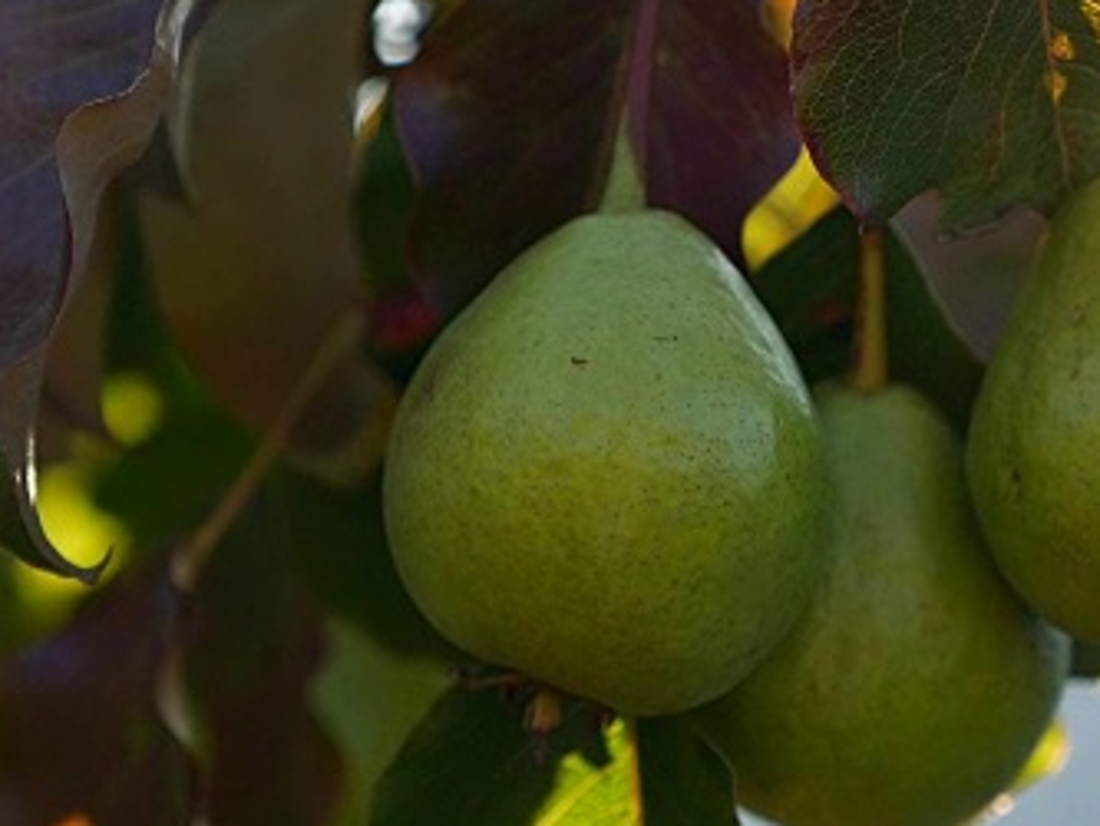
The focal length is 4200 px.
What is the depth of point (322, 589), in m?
0.800
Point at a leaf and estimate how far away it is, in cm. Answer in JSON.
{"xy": [4, 206], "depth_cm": 62.9}
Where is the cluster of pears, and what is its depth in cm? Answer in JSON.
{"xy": [893, 523], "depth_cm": 66.0}
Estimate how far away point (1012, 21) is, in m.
0.633
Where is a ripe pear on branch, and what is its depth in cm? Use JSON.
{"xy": [893, 639], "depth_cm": 65.1}
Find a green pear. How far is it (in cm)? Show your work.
Location: (609, 470)
Edges: (596, 219), (635, 715)
Apparent size = √((635 − 596)² + (715 − 219)²) = 498 px
Actual size ≈ 7.3 cm
Depth = focal length × actual size ÷ apparent size = 4200 × 7.3 ÷ 498 = 61.6 cm
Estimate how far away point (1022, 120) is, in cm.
64.5
